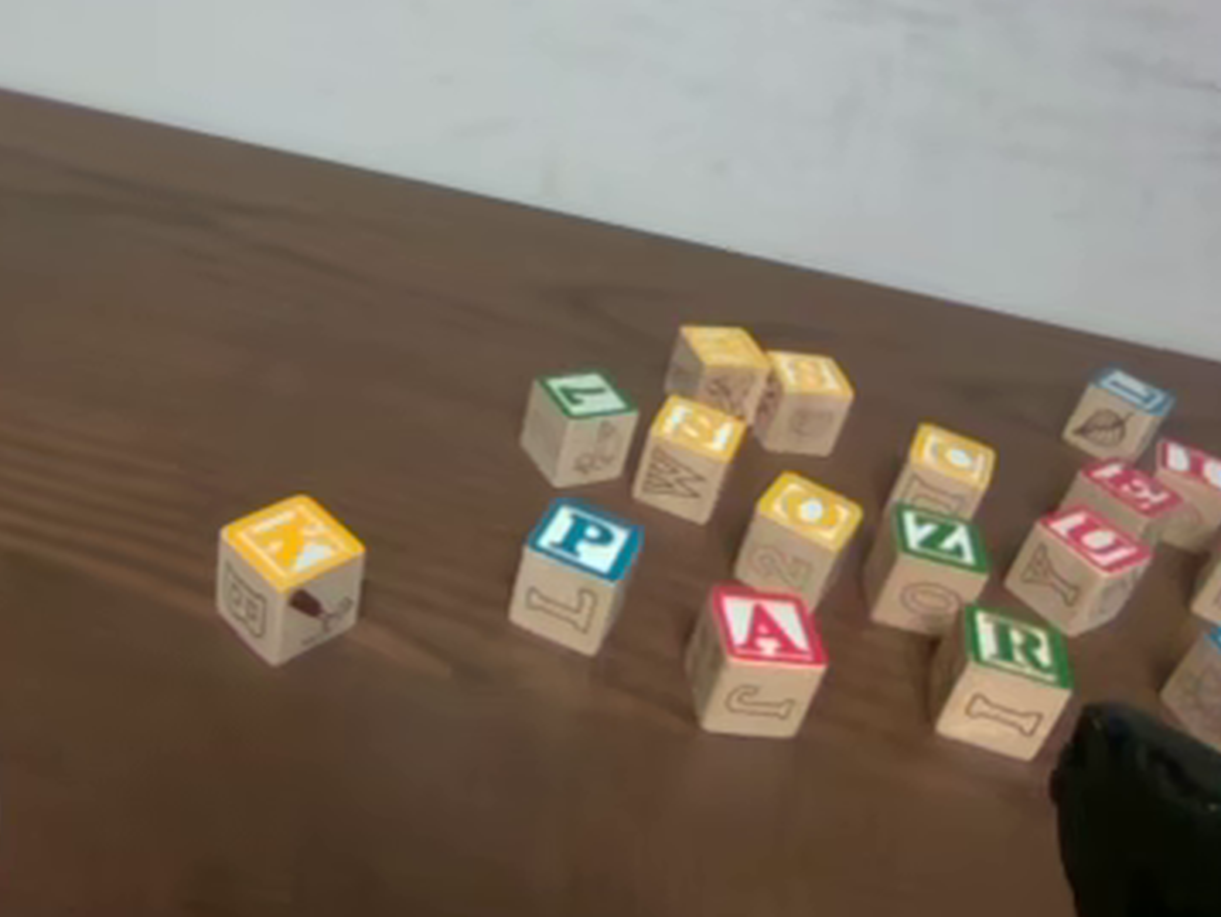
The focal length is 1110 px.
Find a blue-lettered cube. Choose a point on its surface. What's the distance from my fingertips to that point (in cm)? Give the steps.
Where the fingertips would meet: pixel (504, 769), depth ≈ 9.5 cm
Blue-lettered cube: pixel (581, 550), depth ≈ 33.1 cm
Forward = object depth - fingertip depth = 33.1 - 9.5 = 23.6 cm
Right of the fingertips ≈ 2.0 cm
Down from the fingertips ≈ 1.8 cm
Distance = √(forward² + right² + down²) = √(23.6² + 2.0² + 1.8²) = 23.8 cm
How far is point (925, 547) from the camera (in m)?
0.363
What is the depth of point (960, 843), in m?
0.301
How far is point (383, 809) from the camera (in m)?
0.279
